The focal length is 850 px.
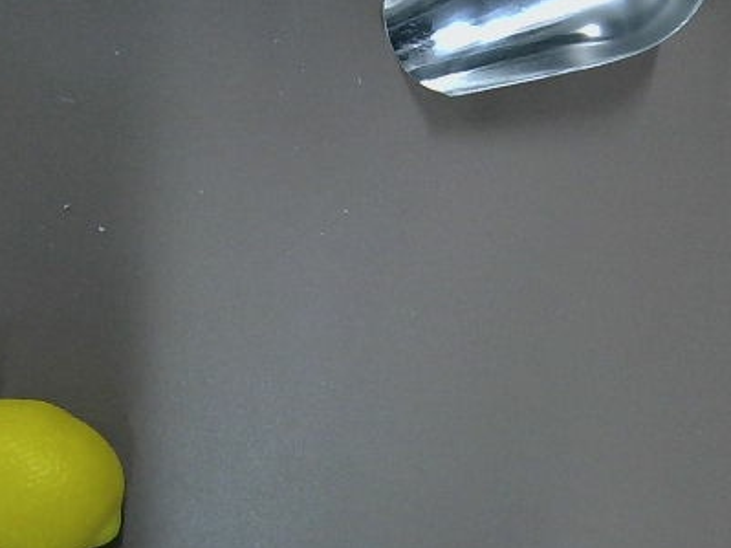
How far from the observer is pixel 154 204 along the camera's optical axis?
1.335 feet

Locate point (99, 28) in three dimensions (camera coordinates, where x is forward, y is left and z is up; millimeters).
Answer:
(395, 125, 116)

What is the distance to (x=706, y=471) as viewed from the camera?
0.453 metres

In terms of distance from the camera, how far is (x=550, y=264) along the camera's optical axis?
43.1cm

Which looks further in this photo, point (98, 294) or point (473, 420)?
point (473, 420)

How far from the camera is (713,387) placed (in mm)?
448

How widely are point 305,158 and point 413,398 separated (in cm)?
13.3

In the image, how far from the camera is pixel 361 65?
41.0cm

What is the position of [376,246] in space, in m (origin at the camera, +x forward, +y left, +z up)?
(0.421, -0.005, 0.014)

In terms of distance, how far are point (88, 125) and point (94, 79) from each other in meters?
0.022

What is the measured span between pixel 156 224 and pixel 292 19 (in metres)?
0.118

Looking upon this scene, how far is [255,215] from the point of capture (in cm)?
41.3

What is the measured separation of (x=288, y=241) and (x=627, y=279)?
17.4 centimetres

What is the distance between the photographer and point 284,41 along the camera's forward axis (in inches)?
15.93

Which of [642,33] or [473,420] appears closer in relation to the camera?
[642,33]

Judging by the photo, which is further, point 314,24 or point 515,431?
point 515,431

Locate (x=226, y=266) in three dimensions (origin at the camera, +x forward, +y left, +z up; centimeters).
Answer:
(41.4, 6.8, 0.4)

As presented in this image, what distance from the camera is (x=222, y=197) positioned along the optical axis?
0.410 meters

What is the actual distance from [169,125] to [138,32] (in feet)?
0.149

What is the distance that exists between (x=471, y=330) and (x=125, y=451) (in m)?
0.184

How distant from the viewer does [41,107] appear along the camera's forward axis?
0.396 metres

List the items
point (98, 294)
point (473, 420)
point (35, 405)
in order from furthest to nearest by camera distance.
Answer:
point (473, 420) → point (98, 294) → point (35, 405)

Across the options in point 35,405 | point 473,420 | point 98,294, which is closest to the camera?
point 35,405
